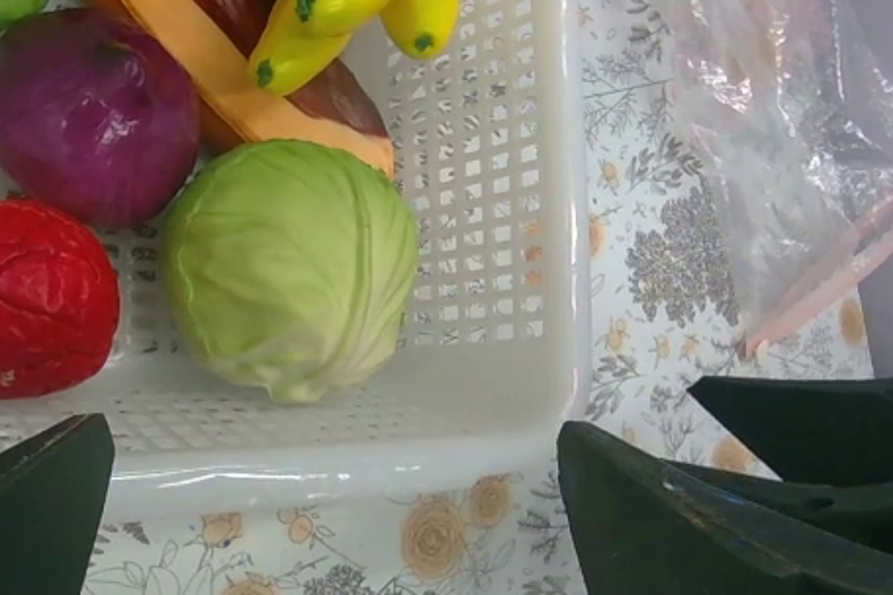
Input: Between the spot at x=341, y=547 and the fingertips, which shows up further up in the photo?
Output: the fingertips
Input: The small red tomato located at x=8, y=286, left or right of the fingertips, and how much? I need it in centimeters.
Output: 9.5 centimeters to the left
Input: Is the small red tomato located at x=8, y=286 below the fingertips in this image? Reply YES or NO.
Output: NO
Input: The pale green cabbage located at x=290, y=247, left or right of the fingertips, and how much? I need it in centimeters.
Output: 1.5 centimeters to the left
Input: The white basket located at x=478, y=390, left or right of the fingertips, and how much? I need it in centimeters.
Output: 5.8 centimeters to the right
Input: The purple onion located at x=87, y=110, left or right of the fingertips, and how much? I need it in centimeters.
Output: 8.0 centimeters to the left
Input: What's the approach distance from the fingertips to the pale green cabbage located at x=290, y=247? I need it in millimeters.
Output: 105 millimeters
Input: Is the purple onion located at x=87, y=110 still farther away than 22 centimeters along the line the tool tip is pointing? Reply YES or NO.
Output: NO
